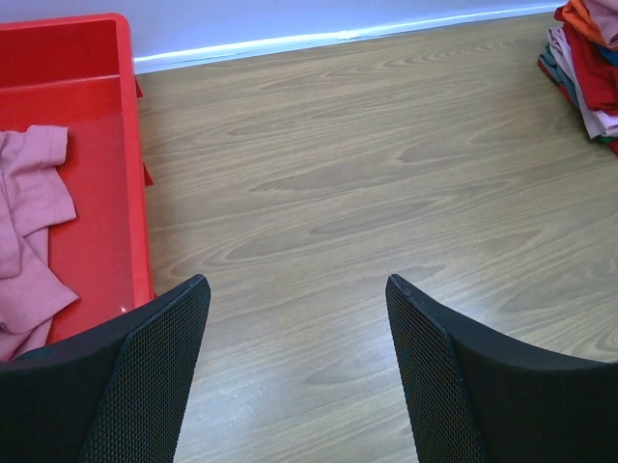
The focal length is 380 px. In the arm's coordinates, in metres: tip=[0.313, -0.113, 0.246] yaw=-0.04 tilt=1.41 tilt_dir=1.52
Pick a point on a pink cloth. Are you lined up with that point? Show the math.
Pink cloth: pixel (33, 296)
Going straight down, the gripper lands at: (289, 383)
Error right in the image ≈ -0.241 m
Error up in the image ≈ 0.068 m
Image right, in the arm's axes = (cos(yaw), sin(yaw)) = (cos(-0.04), sin(-0.04)) = (0.999, -0.040)
Image up, in the arm's axes = (-sin(yaw), cos(yaw)) = (0.040, 0.999)
Move = error right * image right + error up * image up = -0.241 * (0.999, -0.040) + 0.068 * (0.040, 0.999) = (-0.238, 0.078) m
New position = tip + move = (0.313, -0.113) + (-0.238, 0.078) = (0.075, -0.035) m
Distance to move = sqrt((-0.238)^2 + 0.078^2) = 0.250 m
Lined up (within 0.02 m)? 0.250 >= 0.02, so no
